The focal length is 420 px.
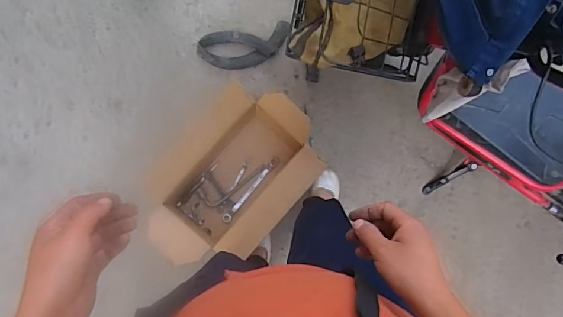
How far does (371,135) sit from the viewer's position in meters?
1.435

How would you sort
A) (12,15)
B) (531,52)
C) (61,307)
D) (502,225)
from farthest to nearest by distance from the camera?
(502,225)
(12,15)
(531,52)
(61,307)

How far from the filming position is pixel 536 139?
118.0 centimetres

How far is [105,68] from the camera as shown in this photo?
1.374m

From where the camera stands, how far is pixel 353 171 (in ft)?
4.718

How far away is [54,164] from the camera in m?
1.338

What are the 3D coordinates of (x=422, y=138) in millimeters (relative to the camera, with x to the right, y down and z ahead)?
(494, -71, 1463)

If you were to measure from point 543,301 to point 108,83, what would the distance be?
5.527ft

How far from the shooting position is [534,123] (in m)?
1.157

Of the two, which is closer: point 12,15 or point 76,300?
point 76,300

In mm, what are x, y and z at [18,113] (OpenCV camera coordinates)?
(-816, -139, 1336)

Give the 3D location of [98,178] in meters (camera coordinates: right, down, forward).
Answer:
(-0.577, 0.064, 1.357)

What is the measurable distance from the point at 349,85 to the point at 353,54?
57.5 centimetres

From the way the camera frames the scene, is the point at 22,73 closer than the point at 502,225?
Yes

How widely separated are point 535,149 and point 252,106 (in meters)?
0.828

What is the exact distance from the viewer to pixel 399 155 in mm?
1482

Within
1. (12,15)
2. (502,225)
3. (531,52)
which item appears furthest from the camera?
(502,225)

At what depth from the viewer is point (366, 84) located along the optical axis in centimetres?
139.9

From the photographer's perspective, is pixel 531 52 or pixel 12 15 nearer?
pixel 531 52

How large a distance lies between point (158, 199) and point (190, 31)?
22.73 inches

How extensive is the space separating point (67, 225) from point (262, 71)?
1.095 m

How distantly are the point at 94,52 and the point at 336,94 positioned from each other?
79.4 centimetres

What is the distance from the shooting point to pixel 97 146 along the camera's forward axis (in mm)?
1370
